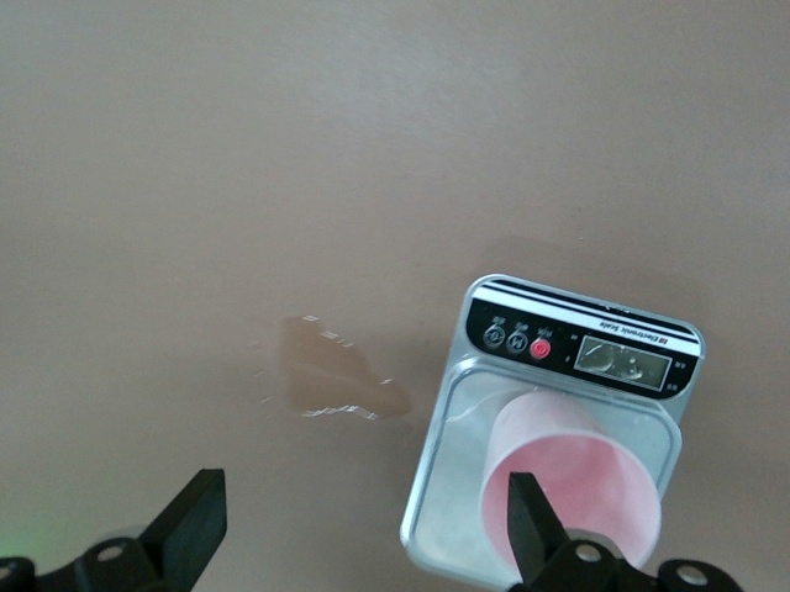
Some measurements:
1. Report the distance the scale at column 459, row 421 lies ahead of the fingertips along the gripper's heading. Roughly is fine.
~13 cm
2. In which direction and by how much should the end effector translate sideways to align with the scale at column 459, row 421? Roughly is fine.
Right 5 cm
